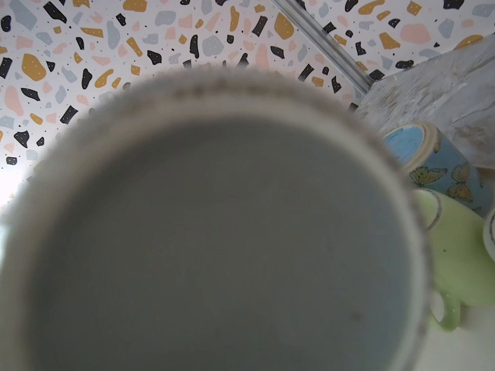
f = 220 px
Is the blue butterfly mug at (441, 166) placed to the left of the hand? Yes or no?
No.
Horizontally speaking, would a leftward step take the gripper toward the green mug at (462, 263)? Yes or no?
No.
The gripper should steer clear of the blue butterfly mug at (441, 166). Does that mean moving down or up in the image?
Down.
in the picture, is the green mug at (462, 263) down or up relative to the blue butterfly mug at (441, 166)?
Down.
